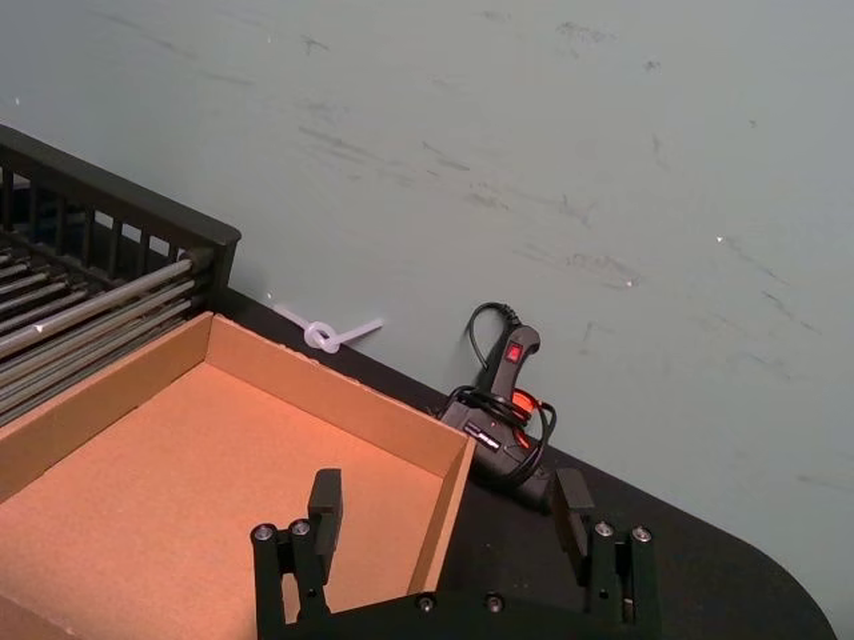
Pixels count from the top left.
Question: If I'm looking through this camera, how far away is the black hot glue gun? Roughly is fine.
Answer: 36 cm

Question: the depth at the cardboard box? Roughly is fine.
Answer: 26 cm

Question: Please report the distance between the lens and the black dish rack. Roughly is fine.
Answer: 39 cm

